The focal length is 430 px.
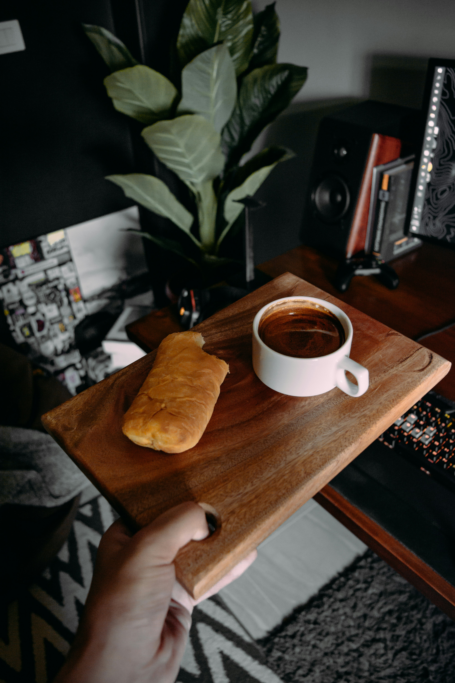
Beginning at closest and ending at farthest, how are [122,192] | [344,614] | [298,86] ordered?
1. [298,86]
2. [344,614]
3. [122,192]

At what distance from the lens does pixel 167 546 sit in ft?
1.55

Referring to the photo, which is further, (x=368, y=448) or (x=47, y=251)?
(x=47, y=251)

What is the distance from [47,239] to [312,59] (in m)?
1.04

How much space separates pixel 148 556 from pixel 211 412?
203 mm

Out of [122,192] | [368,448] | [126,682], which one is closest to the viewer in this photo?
[126,682]

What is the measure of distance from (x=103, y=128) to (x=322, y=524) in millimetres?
1582

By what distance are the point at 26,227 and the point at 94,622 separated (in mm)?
1274

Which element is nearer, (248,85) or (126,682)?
(126,682)

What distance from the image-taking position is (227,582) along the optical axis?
649 mm

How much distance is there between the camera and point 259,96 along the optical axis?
1159 mm

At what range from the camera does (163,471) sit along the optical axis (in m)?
0.56

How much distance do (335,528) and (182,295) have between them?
1.05 metres

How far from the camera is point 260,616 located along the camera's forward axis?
1.34 meters

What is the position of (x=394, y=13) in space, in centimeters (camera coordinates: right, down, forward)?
(44, -86, 113)

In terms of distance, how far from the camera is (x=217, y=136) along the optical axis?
3.42 ft

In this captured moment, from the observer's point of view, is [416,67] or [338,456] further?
[416,67]

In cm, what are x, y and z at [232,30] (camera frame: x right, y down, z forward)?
(1, -78, 109)

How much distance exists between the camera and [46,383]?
4.75 feet

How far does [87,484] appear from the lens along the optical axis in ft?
4.48

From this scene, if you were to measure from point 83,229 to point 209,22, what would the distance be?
0.79 metres

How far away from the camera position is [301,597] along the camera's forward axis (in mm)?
1385

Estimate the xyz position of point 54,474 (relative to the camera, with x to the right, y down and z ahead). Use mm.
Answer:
(-505, 388, 1264)
